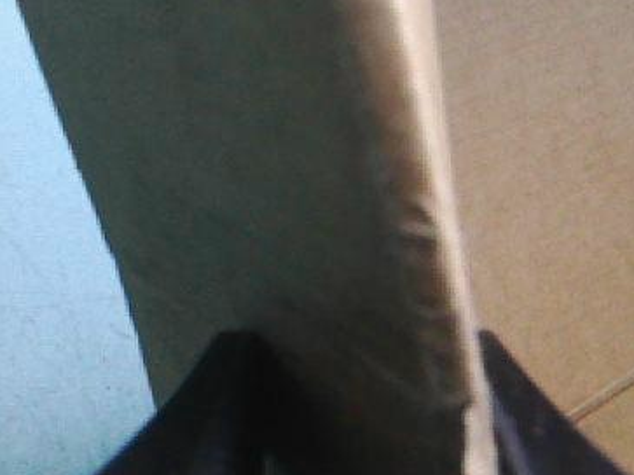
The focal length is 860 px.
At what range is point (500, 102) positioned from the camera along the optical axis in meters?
0.198

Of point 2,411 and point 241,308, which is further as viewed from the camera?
point 2,411

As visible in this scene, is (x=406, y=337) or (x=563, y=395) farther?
(x=563, y=395)

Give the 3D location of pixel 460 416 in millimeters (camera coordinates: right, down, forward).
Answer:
(15, 18, 91)

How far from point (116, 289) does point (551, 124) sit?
0.880 ft

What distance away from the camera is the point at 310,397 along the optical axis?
0.110 metres

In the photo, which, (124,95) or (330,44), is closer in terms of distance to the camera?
(330,44)

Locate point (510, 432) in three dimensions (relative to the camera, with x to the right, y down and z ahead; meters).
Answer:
(0.020, 0.020, 0.090)

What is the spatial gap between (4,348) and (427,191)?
34.0 cm

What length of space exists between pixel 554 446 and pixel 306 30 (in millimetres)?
48

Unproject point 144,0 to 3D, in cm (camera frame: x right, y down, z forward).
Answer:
(-2.1, -2.9, 10.5)

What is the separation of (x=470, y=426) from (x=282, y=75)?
41mm

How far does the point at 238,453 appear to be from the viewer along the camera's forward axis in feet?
0.320

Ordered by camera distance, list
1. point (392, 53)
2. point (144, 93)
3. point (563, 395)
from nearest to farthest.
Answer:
point (392, 53), point (144, 93), point (563, 395)

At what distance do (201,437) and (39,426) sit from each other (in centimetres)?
31.2

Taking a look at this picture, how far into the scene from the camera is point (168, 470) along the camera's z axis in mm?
84

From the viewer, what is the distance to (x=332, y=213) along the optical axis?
3.57 inches

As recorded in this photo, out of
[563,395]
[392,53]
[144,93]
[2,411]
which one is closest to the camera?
[392,53]

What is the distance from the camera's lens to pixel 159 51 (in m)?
0.107

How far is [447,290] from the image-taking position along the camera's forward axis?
0.284ft

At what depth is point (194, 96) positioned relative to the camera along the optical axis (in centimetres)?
10.4

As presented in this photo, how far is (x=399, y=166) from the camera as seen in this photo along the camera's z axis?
8.2 centimetres
